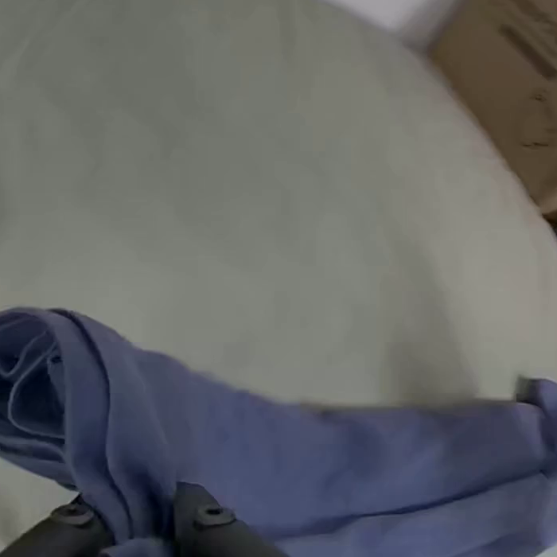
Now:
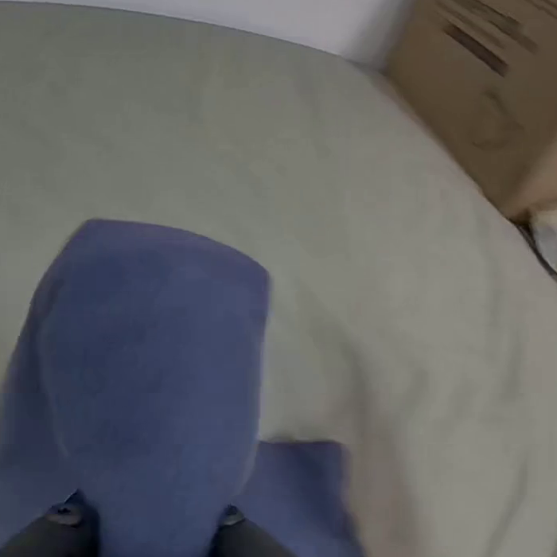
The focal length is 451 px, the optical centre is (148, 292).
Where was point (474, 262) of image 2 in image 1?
[522, 249]
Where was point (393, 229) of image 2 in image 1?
[465, 207]
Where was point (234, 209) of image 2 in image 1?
[349, 164]
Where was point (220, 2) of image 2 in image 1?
out of view
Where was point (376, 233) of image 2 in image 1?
[455, 208]
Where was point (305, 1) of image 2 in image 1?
out of view
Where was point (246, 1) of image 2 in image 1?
out of view
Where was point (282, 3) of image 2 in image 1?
out of view
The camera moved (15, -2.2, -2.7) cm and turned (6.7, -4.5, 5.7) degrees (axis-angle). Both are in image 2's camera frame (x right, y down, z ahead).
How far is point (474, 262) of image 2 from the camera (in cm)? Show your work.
In image 1: (522, 249)
Lens distortion: too large to triangulate
Depth ≈ 51.7 cm
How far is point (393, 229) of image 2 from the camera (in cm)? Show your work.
In image 1: (465, 207)
Lens distortion: too large to triangulate
Depth ≈ 51.5 cm
